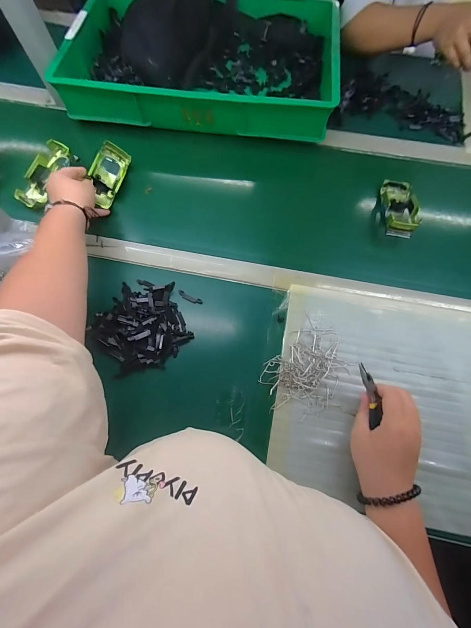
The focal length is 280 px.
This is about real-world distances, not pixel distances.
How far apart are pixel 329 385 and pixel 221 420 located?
165mm

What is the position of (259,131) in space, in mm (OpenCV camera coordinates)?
(50, -375, 569)

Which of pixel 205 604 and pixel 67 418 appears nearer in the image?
pixel 205 604

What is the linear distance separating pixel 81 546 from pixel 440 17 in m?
0.923

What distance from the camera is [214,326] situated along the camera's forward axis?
446mm

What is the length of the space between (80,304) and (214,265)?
215mm

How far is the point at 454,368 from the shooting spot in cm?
41.3

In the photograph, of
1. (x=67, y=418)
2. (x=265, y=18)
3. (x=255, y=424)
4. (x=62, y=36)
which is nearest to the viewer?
(x=67, y=418)

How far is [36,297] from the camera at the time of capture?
1.031ft

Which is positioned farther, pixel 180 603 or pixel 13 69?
pixel 13 69

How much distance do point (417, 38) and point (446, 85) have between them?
144 mm

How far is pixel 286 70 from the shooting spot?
634 millimetres

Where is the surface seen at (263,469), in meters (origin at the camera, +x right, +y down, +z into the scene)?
(0.028, 0.157, 0.281)

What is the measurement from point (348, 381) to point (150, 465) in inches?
11.73

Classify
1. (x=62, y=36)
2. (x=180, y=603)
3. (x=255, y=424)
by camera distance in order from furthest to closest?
(x=62, y=36) > (x=255, y=424) > (x=180, y=603)

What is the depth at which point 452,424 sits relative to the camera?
1.285 feet

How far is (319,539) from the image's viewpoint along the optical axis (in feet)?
0.761

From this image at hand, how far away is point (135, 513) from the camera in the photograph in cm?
19.1

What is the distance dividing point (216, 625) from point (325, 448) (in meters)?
0.255

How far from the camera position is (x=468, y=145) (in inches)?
22.69

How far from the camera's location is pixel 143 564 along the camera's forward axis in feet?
0.550

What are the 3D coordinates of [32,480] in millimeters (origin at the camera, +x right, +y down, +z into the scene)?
(-138, 113, 189)

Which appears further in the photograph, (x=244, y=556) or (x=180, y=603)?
(x=244, y=556)
